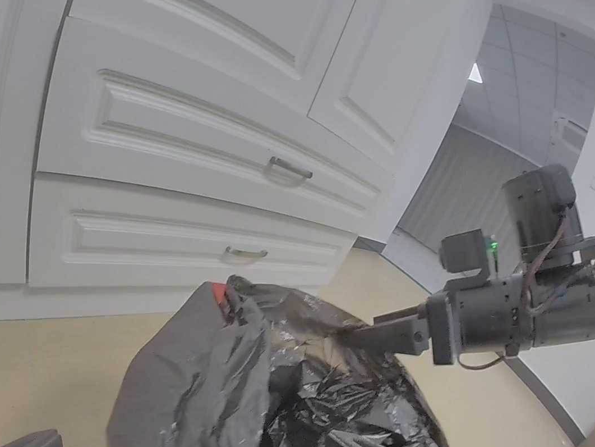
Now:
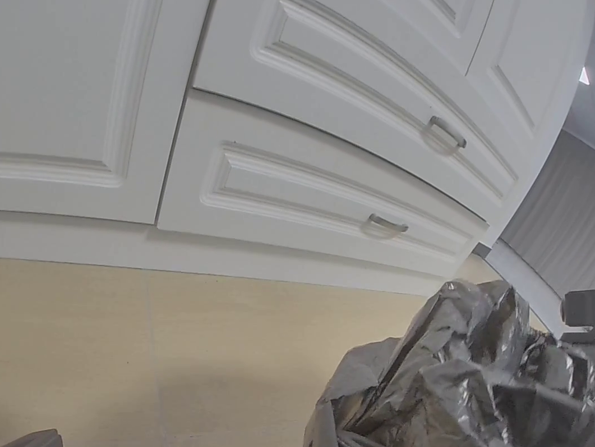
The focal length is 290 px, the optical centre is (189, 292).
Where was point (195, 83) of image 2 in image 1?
[39, 167]
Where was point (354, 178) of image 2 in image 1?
[202, 221]
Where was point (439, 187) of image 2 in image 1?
[292, 214]
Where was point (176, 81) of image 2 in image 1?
[23, 166]
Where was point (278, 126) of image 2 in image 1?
[119, 190]
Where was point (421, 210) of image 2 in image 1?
[279, 235]
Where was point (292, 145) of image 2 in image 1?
[136, 204]
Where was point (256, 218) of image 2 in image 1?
[115, 267]
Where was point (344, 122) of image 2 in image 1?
[181, 178]
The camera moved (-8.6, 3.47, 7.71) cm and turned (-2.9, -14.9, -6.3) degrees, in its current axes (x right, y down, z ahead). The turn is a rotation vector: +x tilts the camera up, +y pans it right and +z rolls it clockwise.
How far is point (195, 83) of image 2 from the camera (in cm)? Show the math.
Same point in image 1: (39, 167)
Lens distortion: too large to triangulate
Depth ≈ 26.4 cm
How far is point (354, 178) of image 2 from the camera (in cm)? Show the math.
Same point in image 1: (202, 221)
Lens distortion: too large to triangulate
Depth ≈ 38.3 cm
